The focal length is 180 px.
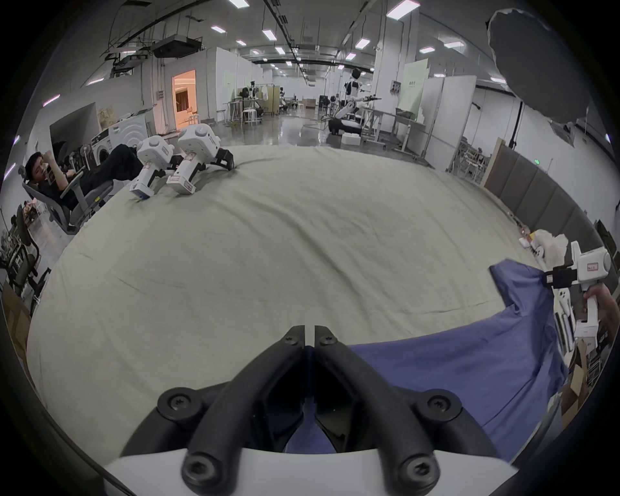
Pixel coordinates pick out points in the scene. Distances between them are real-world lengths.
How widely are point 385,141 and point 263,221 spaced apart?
4.421 m

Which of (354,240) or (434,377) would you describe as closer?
(434,377)

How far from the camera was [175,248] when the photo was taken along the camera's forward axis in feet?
0.900

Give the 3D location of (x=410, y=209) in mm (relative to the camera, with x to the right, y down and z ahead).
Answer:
(267, -104, 433)

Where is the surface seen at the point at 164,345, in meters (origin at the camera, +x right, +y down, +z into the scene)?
(-0.183, 0.121, 0.160)

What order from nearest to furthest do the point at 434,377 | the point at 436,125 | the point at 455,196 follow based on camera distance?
1. the point at 434,377
2. the point at 455,196
3. the point at 436,125

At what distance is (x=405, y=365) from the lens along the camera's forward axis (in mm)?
129

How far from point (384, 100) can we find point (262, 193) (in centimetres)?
568.1

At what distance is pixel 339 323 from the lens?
8.31 inches

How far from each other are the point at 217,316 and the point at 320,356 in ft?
0.577

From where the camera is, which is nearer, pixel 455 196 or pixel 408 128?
pixel 455 196

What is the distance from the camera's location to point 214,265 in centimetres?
25.7

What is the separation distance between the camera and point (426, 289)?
25.4 centimetres

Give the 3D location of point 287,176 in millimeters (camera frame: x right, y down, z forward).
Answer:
(-66, -209, 501)

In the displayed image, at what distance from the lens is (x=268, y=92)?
495.2 centimetres

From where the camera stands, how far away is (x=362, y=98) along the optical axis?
2.733m

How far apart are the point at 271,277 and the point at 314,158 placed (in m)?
0.543

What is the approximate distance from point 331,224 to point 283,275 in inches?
5.81

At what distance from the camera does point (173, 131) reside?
434.7cm

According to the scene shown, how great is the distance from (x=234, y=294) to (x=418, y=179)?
0.759 metres

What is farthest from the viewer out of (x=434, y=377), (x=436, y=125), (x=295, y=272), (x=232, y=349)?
(x=436, y=125)

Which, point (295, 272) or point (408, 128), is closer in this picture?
point (295, 272)

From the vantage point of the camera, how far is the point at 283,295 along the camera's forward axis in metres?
0.234
